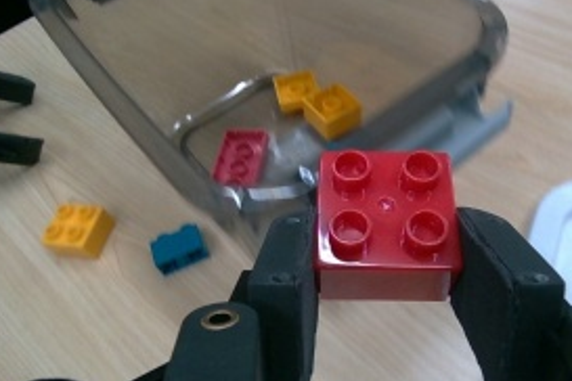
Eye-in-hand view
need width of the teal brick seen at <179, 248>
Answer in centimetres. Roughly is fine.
around 3 centimetres
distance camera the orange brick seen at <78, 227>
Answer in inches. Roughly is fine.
around 11 inches
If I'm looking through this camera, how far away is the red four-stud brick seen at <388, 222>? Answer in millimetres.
around 91 millimetres
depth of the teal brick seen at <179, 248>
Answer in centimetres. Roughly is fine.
around 28 centimetres
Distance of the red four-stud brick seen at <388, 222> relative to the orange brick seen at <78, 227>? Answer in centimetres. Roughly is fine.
around 27 centimetres
